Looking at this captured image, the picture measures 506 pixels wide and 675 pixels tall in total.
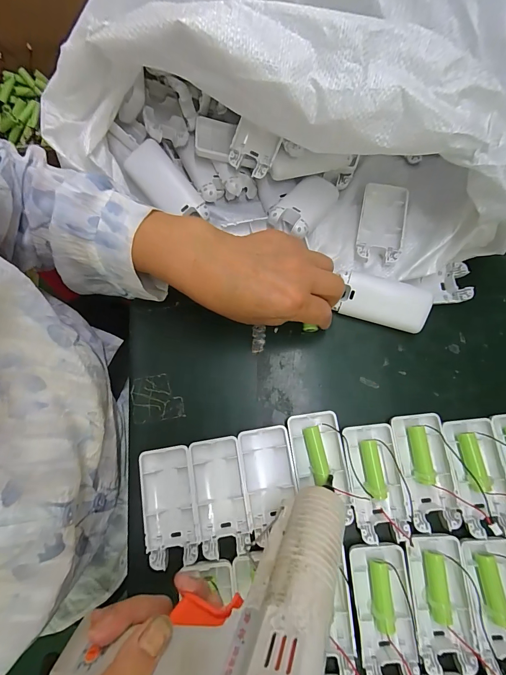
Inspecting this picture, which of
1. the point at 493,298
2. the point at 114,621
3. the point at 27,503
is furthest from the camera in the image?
the point at 493,298

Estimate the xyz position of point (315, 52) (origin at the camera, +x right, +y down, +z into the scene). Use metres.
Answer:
(0.046, -0.207, 0.236)

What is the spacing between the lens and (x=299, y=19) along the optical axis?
0.23 meters

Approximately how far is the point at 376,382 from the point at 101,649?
28.6 cm

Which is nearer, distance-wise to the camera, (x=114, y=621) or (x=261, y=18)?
(x=114, y=621)

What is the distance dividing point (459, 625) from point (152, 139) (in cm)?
50.6

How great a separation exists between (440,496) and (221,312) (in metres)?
0.25

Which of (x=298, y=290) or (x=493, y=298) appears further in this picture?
(x=493, y=298)

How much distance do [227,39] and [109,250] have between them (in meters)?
0.17

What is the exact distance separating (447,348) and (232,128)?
31.9 centimetres

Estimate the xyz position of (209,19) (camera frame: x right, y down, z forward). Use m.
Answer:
(-0.030, -0.220, 0.226)

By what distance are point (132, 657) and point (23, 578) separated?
3.17 inches

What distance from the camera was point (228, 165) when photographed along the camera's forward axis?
34.3 cm

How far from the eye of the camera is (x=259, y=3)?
0.757 feet

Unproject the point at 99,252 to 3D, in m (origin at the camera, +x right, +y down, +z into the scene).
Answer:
(-0.125, -0.070, 0.265)

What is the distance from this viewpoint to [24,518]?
179 mm

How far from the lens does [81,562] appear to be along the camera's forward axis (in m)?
0.27

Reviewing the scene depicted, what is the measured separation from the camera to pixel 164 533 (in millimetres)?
286

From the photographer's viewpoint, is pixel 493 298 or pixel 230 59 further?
pixel 493 298

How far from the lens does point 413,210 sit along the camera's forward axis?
356 millimetres

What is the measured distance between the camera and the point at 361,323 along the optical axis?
0.33 meters

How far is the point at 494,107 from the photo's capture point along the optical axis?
0.776ft

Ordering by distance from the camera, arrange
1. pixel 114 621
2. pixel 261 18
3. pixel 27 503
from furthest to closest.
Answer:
pixel 261 18
pixel 114 621
pixel 27 503
